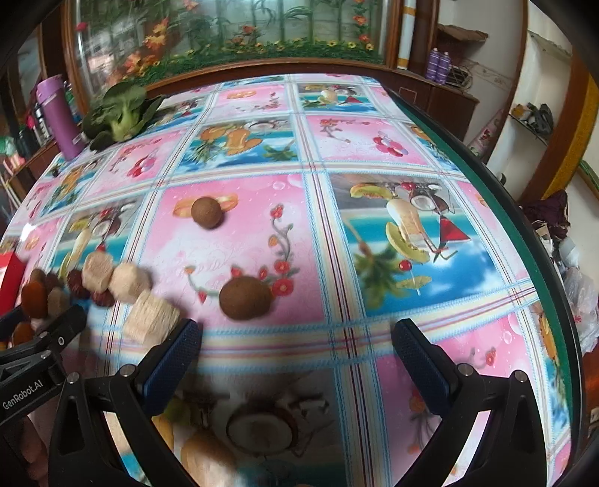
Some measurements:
Relative to the camera, the surface at (370, 404) sits at a depth of four inches.
The distance from the surface at (312, 381) to the surface at (242, 121) is twelve inches.
The surface at (194, 74) appears at a camera distance of thirty-one inches.
The surface at (470, 238) has a depth from the camera of six inches.
Looking at the surface at (312, 381) and the surface at (242, 121), what sits nearer the lens is the surface at (312, 381).
The distance from the camera to the surface at (393, 139) exceeds that to the surface at (440, 323) by five inches.
